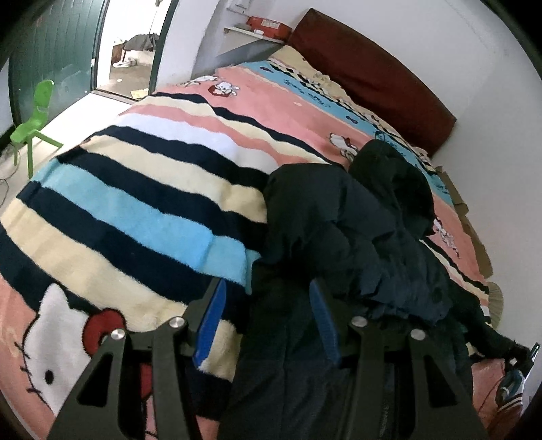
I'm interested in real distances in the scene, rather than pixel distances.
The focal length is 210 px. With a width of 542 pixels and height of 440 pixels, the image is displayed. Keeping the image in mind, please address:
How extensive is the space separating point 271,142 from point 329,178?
6.83 inches

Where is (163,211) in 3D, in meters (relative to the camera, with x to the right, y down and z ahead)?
(-0.114, -0.019, 0.208)

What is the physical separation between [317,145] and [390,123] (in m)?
1.270

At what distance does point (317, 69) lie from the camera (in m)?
1.102

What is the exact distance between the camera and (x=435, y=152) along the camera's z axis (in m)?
1.260

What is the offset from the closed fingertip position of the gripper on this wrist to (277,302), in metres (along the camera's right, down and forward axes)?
(0.009, 0.030, 0.043)

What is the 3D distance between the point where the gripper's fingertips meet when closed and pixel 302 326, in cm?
6.7

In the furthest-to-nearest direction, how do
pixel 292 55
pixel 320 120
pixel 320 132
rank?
pixel 292 55
pixel 320 120
pixel 320 132

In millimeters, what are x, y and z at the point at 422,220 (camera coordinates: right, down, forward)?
(364, -17, 391)

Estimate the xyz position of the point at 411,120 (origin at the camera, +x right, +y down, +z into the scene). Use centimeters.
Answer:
(110.2, -82.4, 116.0)

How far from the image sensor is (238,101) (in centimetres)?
43.4

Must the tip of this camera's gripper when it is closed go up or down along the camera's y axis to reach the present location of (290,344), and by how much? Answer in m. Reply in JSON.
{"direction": "down", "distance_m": 0.059}

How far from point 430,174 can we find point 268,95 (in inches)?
47.93

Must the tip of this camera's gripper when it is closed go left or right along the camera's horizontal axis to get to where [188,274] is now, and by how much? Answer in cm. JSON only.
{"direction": "left", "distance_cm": 7.2}

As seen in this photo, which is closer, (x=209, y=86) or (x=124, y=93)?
(x=209, y=86)

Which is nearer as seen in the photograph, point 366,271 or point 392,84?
point 366,271

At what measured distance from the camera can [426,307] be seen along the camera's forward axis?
0.227 metres

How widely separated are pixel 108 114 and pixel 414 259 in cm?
157.5

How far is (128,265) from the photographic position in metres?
0.155

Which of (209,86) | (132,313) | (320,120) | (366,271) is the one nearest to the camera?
(132,313)

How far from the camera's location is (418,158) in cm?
111.4

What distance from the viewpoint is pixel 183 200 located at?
0.225 metres

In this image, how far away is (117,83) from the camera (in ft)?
3.700

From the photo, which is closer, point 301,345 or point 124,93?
point 301,345

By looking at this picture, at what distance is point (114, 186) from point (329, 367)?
0.298m

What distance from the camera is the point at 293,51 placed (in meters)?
1.022

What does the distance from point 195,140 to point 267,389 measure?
320 millimetres
